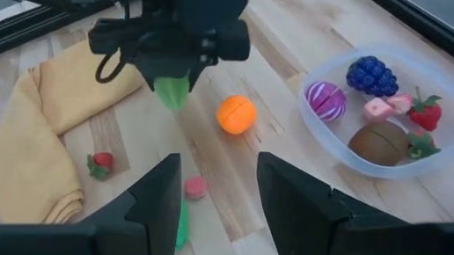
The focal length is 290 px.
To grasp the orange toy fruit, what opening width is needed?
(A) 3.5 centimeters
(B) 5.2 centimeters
(B) 5.2 centimeters
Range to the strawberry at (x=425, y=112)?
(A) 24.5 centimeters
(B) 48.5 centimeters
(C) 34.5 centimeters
(C) 34.5 centimeters
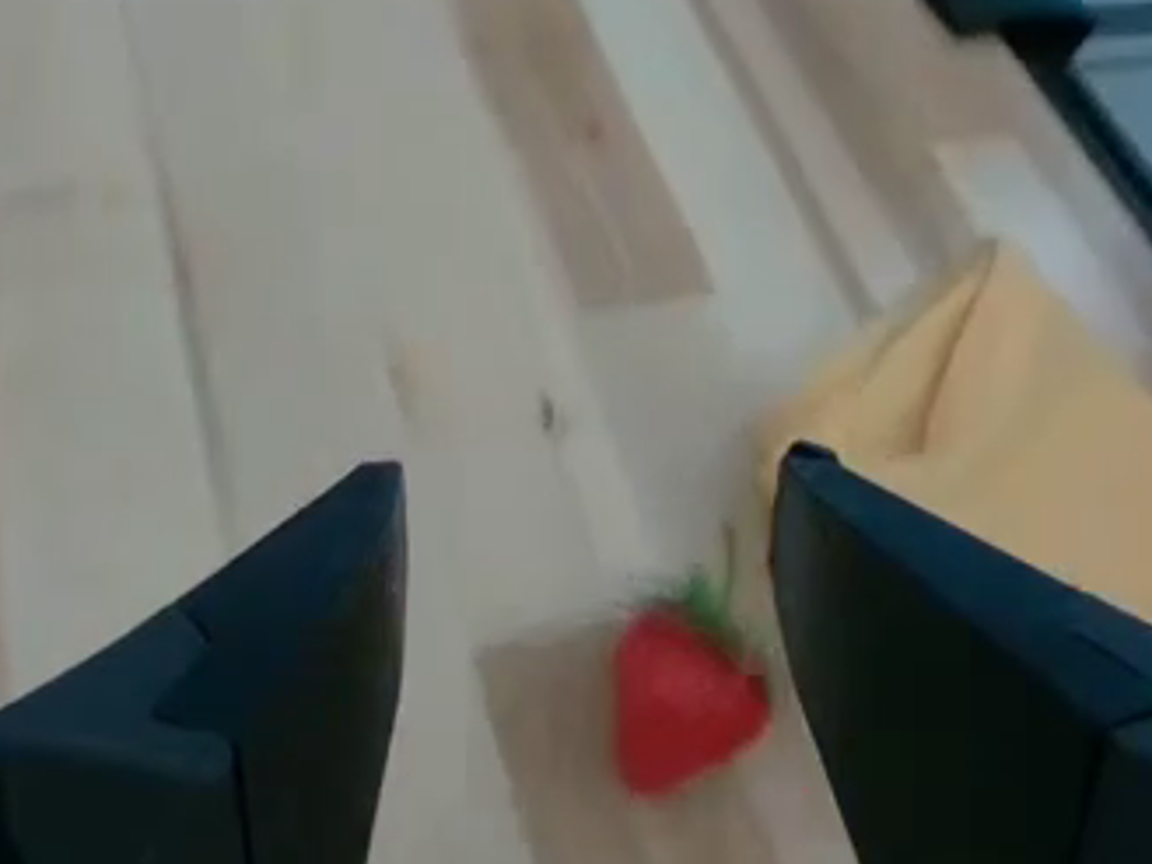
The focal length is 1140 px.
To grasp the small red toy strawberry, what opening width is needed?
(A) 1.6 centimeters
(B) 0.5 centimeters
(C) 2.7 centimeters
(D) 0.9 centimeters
(C) 2.7 centimeters
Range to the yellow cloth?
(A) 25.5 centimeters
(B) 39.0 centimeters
(A) 25.5 centimeters
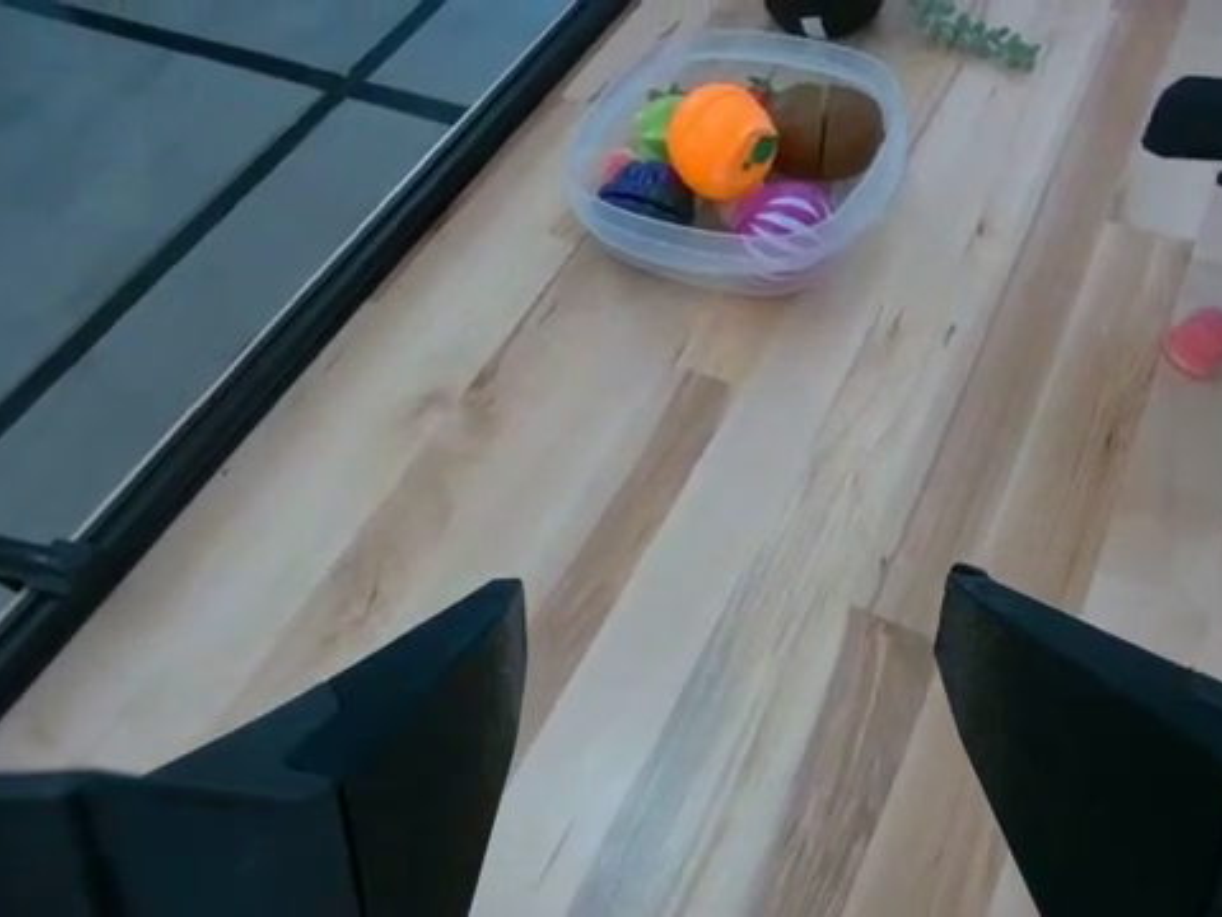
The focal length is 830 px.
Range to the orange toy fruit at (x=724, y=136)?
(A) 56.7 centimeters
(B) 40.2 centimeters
(B) 40.2 centimeters
